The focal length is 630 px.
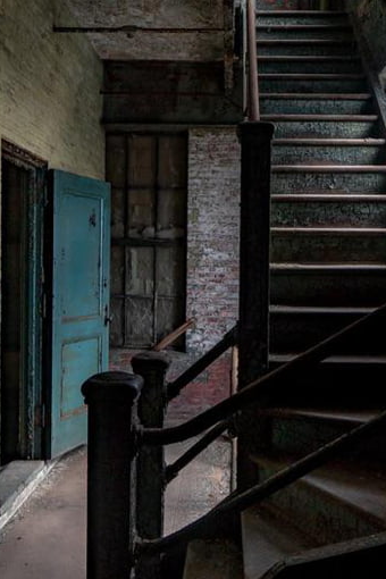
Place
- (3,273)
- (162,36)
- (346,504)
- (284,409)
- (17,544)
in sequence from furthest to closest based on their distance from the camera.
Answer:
(162,36) > (3,273) > (17,544) > (284,409) > (346,504)

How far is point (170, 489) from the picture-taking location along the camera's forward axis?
4619 millimetres

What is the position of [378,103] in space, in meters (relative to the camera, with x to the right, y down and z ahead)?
(1.37, -1.37, 4.55)

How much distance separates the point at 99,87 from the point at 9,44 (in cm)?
266

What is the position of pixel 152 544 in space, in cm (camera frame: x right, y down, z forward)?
(-12, 78, 195)

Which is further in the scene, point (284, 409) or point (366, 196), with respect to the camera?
point (366, 196)

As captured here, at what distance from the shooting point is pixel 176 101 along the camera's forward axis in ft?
22.3

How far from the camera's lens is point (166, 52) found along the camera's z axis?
647 centimetres

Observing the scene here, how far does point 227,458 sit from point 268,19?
437cm

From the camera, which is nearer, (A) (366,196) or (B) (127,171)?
(A) (366,196)

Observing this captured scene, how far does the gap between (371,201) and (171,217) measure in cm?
327

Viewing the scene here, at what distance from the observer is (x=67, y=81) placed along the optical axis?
551cm

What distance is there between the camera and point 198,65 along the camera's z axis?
677 cm

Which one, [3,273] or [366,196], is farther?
[3,273]

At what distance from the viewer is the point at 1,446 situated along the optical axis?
196 inches

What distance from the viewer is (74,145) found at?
5771 millimetres

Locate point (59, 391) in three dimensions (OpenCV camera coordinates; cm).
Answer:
(-105, 80, 503)

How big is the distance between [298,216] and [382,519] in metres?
2.26

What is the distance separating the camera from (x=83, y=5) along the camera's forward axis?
5245 mm

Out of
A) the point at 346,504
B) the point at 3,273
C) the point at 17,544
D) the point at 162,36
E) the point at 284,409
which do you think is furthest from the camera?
the point at 162,36

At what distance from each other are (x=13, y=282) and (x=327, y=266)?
2.51 metres

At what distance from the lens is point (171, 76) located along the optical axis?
6.79m

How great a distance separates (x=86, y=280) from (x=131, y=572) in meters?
3.72
